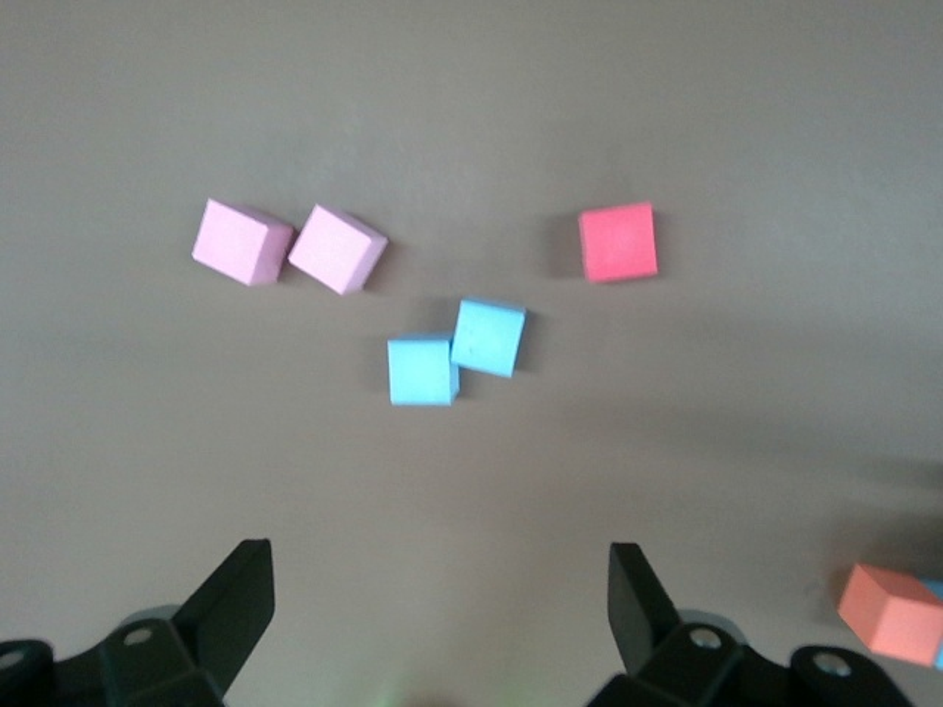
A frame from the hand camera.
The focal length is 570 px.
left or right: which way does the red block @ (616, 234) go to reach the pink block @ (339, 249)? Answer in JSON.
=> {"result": "left"}
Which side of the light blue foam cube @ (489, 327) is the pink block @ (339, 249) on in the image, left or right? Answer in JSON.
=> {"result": "left"}
